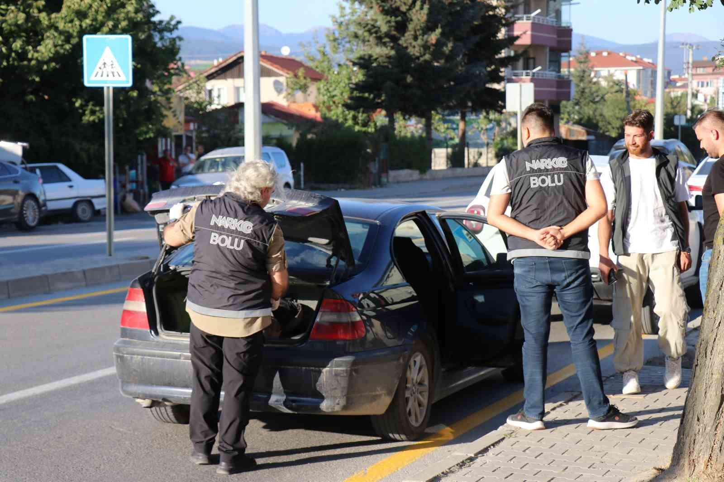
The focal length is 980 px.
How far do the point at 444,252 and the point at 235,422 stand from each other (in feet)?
6.58

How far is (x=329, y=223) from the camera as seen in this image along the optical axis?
18.2 ft

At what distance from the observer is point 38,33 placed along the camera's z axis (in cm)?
2544

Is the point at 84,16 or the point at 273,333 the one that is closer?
the point at 273,333

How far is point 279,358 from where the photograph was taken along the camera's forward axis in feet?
17.5

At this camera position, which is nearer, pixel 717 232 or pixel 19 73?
pixel 717 232

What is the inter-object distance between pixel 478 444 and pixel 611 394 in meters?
1.64

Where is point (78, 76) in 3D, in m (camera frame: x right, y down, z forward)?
(-7.54, -4.37, 26.11)

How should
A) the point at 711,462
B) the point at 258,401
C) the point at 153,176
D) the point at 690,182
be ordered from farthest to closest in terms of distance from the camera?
the point at 153,176
the point at 690,182
the point at 258,401
the point at 711,462

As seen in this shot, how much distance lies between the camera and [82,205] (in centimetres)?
2389

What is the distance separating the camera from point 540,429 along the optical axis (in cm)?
566

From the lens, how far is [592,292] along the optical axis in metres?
5.77

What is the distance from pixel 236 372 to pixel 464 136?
51.4 m

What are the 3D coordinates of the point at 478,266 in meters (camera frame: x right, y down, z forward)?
(0.83, 0.18, 6.94)

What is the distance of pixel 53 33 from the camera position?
24.7 metres

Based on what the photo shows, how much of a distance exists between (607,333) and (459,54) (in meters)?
38.7

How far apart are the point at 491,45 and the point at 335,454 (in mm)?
48591

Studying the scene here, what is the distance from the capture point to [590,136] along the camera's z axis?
71.3m

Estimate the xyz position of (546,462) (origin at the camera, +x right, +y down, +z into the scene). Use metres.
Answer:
(0.94, 1.13, 4.99)

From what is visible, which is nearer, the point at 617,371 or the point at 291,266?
the point at 291,266

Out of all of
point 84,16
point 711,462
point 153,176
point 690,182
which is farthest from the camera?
point 153,176

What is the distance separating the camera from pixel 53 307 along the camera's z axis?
36.3 feet

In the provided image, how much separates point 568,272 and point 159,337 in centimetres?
236
